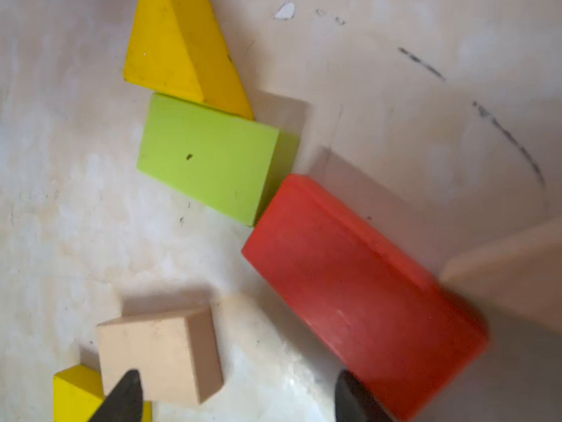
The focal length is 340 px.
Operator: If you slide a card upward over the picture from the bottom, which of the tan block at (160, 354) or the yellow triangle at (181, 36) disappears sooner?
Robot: the tan block
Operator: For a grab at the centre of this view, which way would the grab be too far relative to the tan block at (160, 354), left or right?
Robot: right
